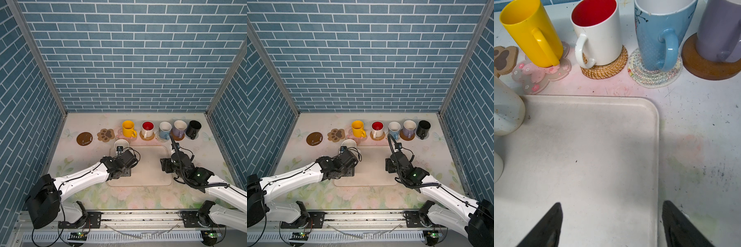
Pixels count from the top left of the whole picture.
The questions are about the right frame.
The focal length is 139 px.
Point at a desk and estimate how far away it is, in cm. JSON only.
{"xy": [730, 139], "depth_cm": 20.8}
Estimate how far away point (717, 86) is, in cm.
24.3
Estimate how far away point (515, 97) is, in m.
0.262
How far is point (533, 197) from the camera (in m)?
0.225
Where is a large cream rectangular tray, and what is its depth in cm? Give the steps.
Pixel: (591, 150)
Edges: (537, 95), (537, 221)
Size in pixels = 221 − 95 = 126 px
Real size ≈ 22.1 cm
Distance = focal length × real size ÷ size in pixels = 139 × 22.1 ÷ 126 = 24.4 cm
